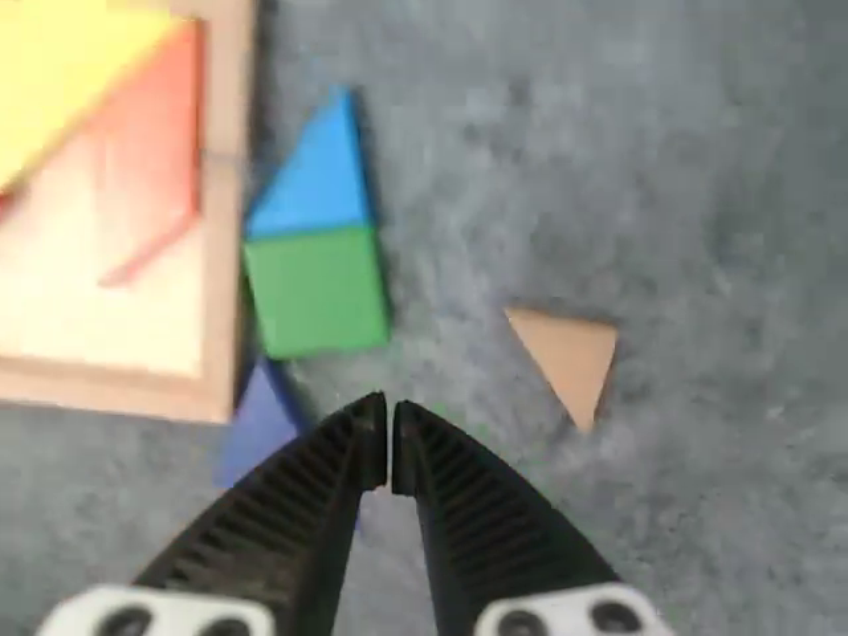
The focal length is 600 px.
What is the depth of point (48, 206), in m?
0.156
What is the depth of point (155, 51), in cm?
14.0
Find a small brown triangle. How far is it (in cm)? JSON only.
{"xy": [573, 350], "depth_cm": 17.4}
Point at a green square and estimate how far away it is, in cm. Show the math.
Pixel: (316, 284)
Opposite edges: (255, 301), (382, 283)
Size in pixels = √((382 - 255)² + (301 - 283)²) = 128 px
Actual size ≈ 3.5 cm
Depth = focal length · actual size / size in pixels = 600 · 3.5 / 128 = 16.4 cm
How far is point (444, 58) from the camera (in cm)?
14.9
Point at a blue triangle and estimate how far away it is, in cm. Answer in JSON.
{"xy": [319, 192], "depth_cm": 15.4}
